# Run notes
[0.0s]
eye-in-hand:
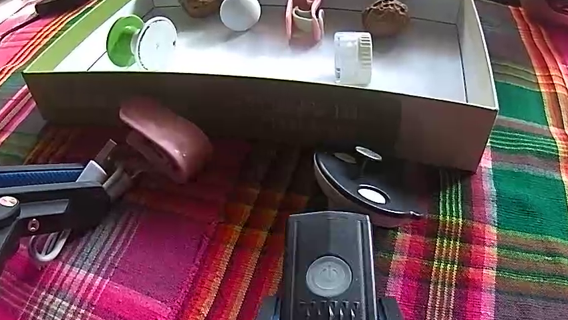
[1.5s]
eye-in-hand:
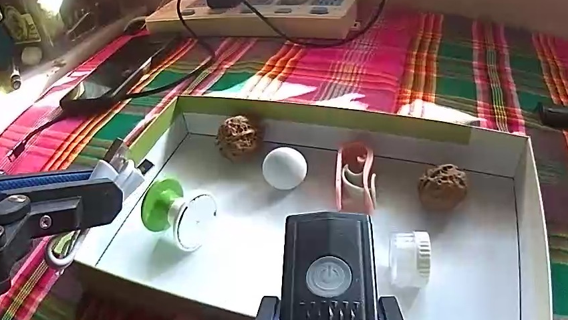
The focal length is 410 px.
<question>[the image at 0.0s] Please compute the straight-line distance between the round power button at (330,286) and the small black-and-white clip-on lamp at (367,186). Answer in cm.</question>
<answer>4.2</answer>
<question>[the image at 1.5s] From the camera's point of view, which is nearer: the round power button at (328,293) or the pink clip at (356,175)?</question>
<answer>round power button</answer>
